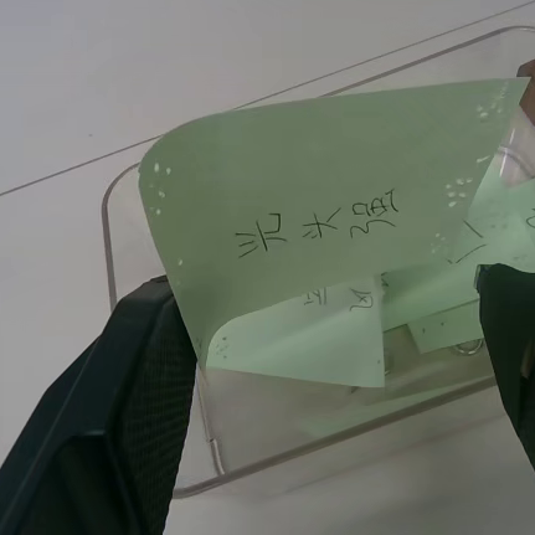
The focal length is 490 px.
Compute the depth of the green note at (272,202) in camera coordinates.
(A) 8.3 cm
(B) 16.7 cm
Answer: A
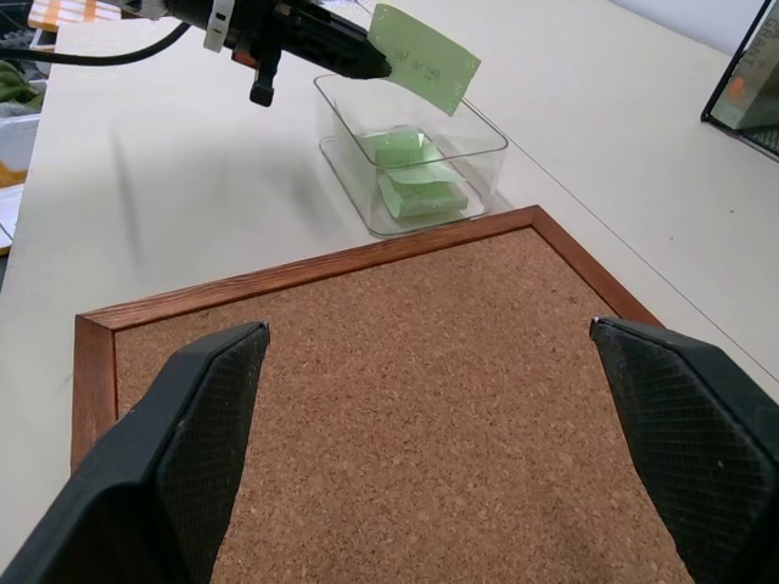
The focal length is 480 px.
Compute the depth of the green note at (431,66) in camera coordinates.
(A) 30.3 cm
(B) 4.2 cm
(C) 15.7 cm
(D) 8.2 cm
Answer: A
